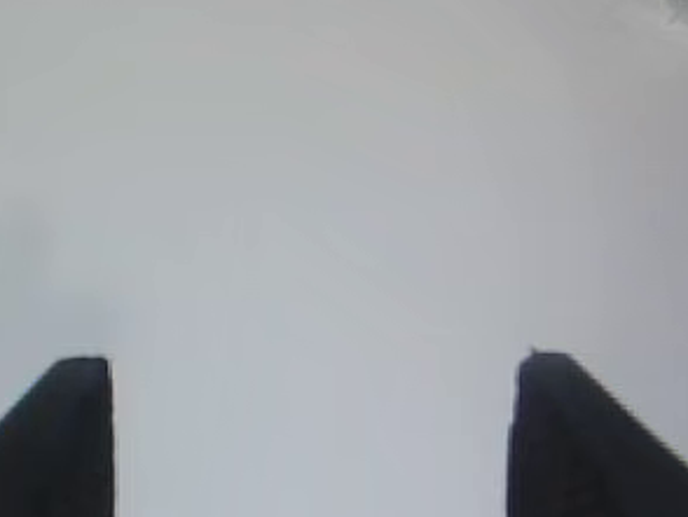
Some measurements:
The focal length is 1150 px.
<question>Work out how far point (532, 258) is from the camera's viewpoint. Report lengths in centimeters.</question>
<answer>46.0</answer>
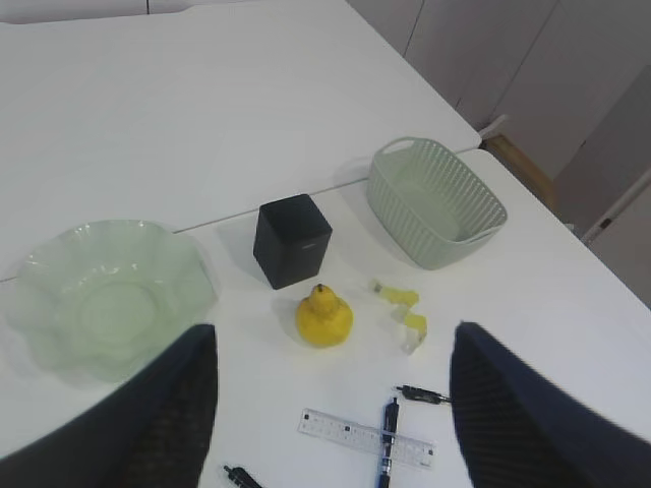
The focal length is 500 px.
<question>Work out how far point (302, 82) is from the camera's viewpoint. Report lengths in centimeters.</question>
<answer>103.9</answer>
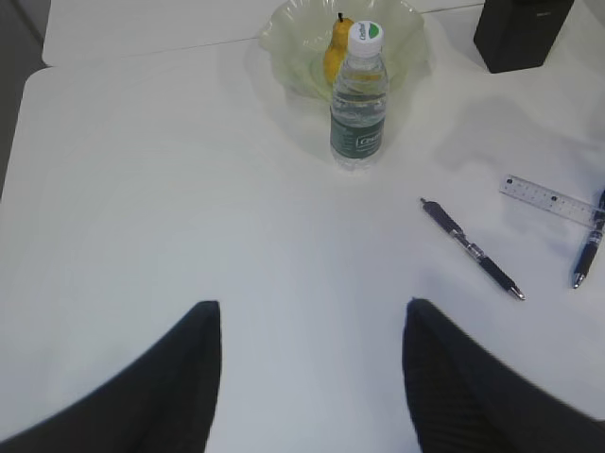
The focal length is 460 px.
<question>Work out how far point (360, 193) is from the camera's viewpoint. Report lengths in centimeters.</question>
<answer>54.1</answer>
